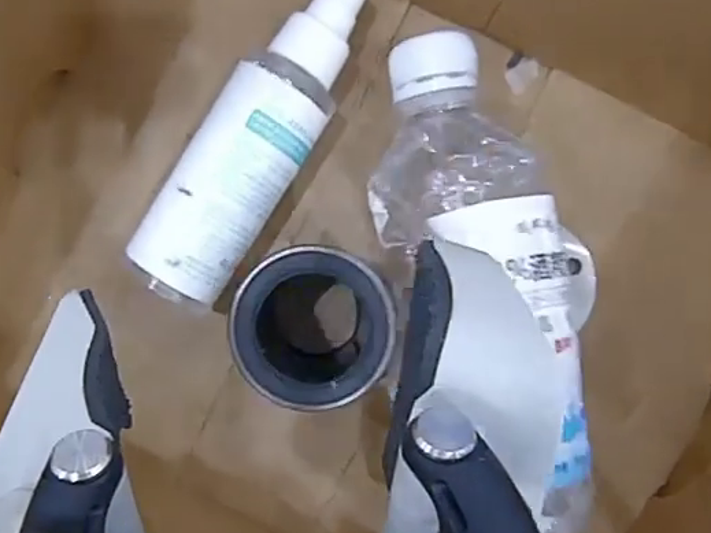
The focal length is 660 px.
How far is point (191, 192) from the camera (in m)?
0.24
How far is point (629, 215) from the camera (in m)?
0.26
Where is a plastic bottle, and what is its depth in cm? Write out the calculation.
Location: (269, 115)
Opposite edges: (216, 102), (306, 159)
Apparent size = sqrt((306 - 216)^2 + (159 - 102)^2) = 107 px
Real size ≈ 3.8 cm
Depth = focal length * real size / apparent size = 660 * 3.8 / 107 = 23.4 cm
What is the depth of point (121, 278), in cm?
27.0
